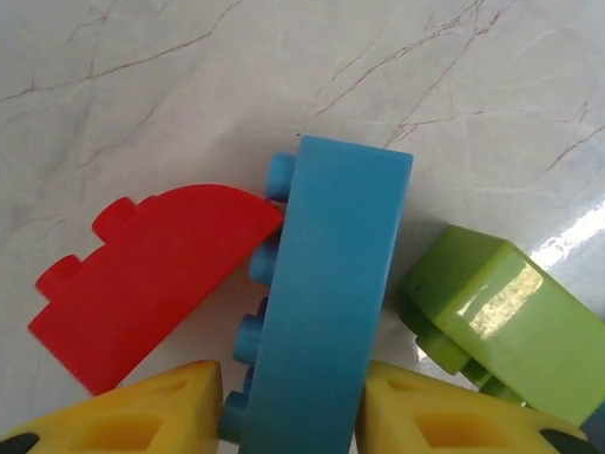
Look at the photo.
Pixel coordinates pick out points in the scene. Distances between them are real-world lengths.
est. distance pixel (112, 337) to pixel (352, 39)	8.2cm.
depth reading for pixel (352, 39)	10.6cm.
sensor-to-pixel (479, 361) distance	8.1cm.
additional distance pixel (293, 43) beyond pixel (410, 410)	3.6cm.
